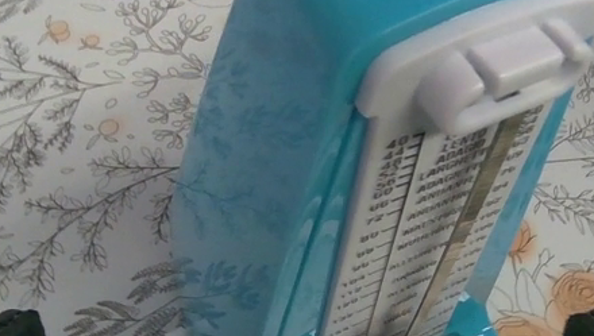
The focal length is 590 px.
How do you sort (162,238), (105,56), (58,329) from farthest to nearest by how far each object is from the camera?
1. (105,56)
2. (162,238)
3. (58,329)

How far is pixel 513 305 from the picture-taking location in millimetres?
251

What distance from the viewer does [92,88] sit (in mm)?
287

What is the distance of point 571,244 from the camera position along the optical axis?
26.6cm

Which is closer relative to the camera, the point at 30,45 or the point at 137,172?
the point at 137,172

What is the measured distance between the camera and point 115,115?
28.1 cm

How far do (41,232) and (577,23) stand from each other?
0.778 ft

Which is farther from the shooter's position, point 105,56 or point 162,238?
point 105,56

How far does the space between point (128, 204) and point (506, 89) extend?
21.9cm

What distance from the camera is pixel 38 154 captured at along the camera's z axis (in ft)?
0.883

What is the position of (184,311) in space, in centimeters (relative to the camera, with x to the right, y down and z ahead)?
(-4.5, 5.7, 23.9)

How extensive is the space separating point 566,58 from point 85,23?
0.286 metres

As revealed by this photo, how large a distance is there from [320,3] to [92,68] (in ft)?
0.824

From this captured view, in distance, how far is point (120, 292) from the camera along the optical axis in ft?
0.797

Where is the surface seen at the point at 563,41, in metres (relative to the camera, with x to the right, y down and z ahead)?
(0.031, -0.015, 0.066)

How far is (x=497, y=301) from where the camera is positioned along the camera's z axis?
0.825 ft

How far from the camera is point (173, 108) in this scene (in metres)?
0.285

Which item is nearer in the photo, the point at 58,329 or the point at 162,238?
the point at 58,329

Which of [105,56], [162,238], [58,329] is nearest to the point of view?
[58,329]

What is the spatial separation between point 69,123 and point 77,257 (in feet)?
0.221

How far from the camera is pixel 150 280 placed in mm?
246

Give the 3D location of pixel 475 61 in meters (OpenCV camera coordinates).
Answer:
(0.020, -0.012, 0.065)

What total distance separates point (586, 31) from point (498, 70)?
0.015m
